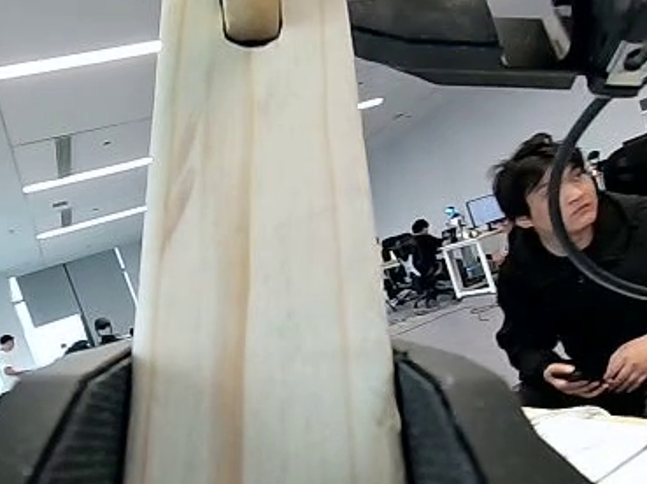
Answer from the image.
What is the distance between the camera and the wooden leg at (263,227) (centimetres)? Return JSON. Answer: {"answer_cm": 9.3}
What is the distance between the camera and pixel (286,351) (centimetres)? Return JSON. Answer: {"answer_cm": 8.1}
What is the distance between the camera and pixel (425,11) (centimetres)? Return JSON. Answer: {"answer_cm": 18.1}
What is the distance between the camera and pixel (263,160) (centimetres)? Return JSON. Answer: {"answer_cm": 9.9}
